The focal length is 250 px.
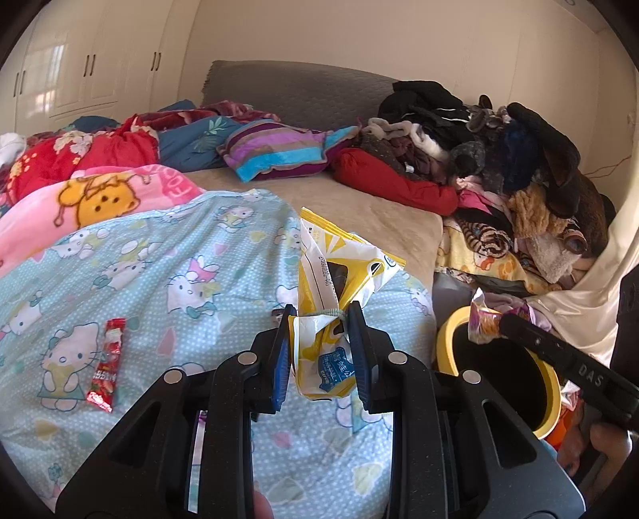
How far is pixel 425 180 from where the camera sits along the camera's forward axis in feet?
2.893

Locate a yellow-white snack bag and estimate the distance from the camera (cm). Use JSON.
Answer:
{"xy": [339, 276], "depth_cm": 13.3}

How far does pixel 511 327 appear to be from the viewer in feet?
0.459

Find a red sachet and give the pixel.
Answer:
(106, 365)

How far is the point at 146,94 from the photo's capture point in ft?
5.636

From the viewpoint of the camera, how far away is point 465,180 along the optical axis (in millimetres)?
827

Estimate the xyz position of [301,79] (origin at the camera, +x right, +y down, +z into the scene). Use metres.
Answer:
(-0.122, -1.228, 1.404)

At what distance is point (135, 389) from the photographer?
0.164 meters

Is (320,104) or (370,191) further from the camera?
(320,104)

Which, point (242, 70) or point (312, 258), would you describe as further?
point (242, 70)

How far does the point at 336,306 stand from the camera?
11.7 cm

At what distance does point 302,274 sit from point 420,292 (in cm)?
34.4

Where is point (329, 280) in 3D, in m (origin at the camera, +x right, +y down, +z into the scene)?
(0.005, 0.014, 0.127)

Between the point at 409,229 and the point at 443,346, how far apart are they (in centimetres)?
44.9

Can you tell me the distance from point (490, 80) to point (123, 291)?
205.0cm

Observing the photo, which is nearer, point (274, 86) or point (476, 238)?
point (476, 238)

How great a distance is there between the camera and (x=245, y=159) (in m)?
0.660

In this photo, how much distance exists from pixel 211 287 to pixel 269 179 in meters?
0.524

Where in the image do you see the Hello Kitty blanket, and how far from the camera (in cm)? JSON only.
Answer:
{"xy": [159, 260], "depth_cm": 30.7}

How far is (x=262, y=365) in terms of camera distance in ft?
0.244
